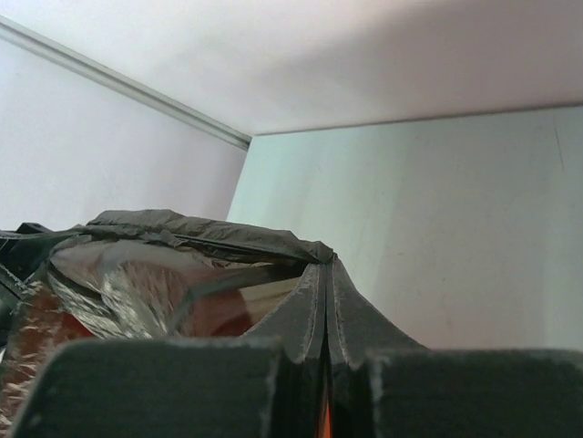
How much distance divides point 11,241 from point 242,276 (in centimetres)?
30.6

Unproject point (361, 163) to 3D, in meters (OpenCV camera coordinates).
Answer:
(0.115, -0.090, 0.636)

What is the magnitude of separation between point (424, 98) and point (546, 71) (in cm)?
15.5

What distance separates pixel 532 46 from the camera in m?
0.34

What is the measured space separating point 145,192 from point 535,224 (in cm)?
75.9

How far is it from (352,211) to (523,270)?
0.914 feet

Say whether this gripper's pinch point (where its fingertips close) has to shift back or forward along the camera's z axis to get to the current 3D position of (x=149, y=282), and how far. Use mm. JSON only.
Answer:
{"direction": "forward", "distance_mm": 38}

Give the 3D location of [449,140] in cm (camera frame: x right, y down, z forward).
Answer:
(21.5, -10.7, 51.5)

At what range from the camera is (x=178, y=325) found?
0.559 ft

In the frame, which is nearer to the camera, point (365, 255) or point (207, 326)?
point (207, 326)

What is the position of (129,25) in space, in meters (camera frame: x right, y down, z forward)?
(-0.227, -0.274, 0.577)

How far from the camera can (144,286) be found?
189mm

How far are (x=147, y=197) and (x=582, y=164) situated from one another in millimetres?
800

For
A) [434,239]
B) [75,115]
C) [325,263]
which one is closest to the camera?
[325,263]

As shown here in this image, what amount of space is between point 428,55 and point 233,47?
0.879ft

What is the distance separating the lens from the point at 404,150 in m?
0.57

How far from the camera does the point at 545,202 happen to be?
1.306 ft

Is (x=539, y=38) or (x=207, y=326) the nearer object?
(x=207, y=326)

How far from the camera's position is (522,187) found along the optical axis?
421mm

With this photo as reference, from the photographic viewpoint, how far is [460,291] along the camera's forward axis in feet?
1.46

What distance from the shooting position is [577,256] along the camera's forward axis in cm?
36.0

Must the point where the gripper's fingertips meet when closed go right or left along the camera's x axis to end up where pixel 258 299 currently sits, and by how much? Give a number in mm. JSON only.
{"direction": "left", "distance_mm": 27}

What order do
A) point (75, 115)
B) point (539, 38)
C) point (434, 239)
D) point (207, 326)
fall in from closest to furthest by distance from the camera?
point (207, 326) < point (539, 38) < point (434, 239) < point (75, 115)

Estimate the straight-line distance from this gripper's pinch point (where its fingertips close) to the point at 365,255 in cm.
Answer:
43.8

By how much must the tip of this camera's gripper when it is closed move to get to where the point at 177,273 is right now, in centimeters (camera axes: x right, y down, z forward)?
(-6.4, 0.7, 3.1)

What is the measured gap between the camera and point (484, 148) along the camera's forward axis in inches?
18.56

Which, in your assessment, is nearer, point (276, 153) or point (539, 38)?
point (539, 38)
